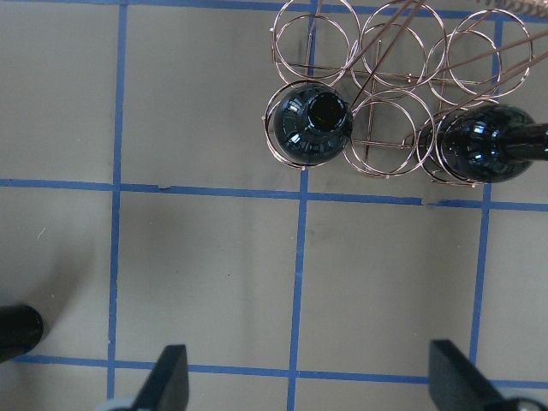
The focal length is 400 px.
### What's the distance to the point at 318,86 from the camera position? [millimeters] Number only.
350

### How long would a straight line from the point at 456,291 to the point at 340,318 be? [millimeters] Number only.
158

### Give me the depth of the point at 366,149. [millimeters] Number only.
513

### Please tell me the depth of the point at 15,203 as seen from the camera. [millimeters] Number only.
522

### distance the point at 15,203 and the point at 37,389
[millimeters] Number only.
256

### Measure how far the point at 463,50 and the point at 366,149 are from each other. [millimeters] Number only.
177

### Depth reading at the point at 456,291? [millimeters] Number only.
524

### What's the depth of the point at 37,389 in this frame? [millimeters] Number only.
539

